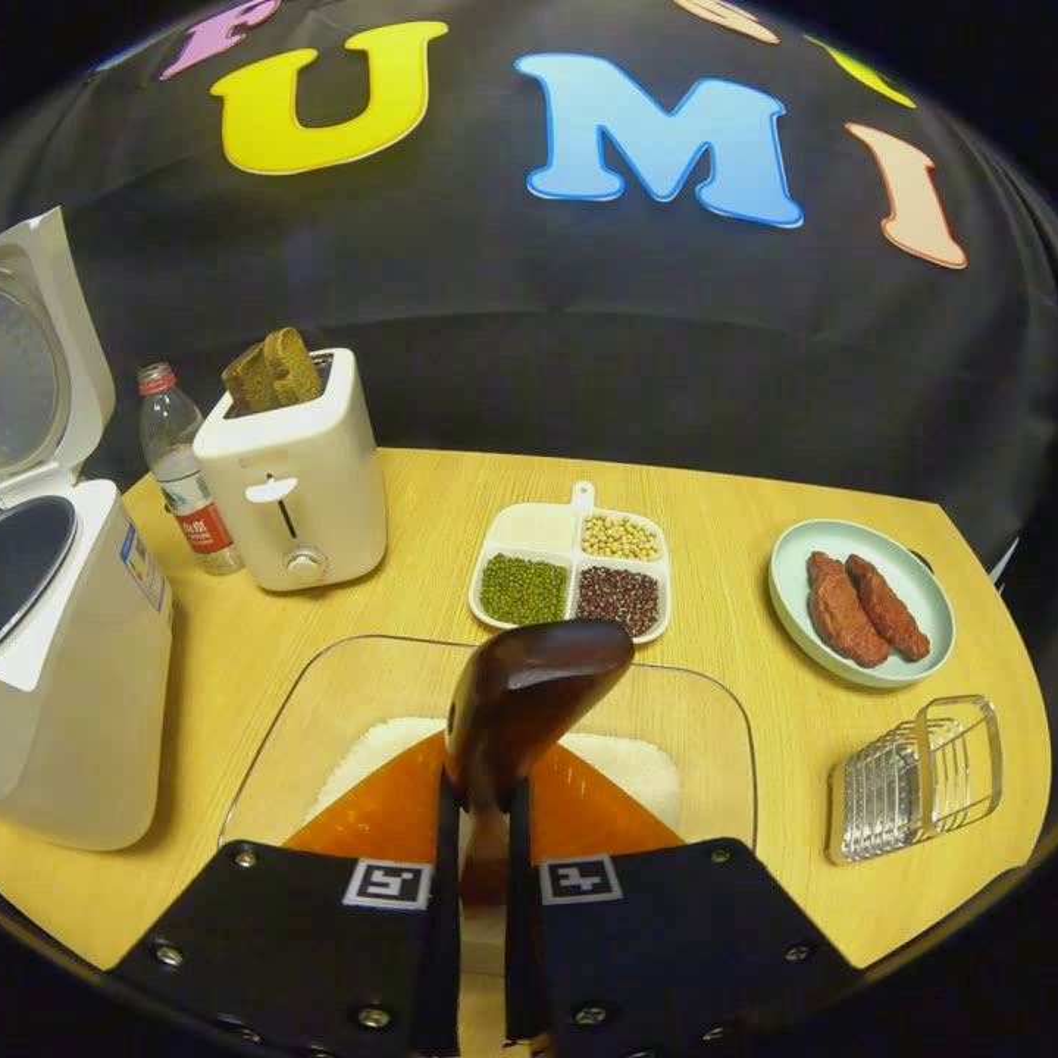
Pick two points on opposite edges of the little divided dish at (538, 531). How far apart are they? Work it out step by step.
True size: about 15.7 cm
Edges: (481, 548), (669, 568)
Size in the image = sqrt((669 - 481)^2 + (568 - 548)^2) = 189 px
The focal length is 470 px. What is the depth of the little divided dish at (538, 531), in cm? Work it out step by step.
Depth = focal length * true size / size in the image = 470 * 15.7 / 189 = 39.0 cm
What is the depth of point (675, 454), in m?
0.57
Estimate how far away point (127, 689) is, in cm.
20.8
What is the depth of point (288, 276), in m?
0.46
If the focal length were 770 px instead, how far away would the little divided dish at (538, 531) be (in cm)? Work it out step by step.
Depth = focal length * true size / size in the image = 770 * 15.7 / 189 = 64.0 cm
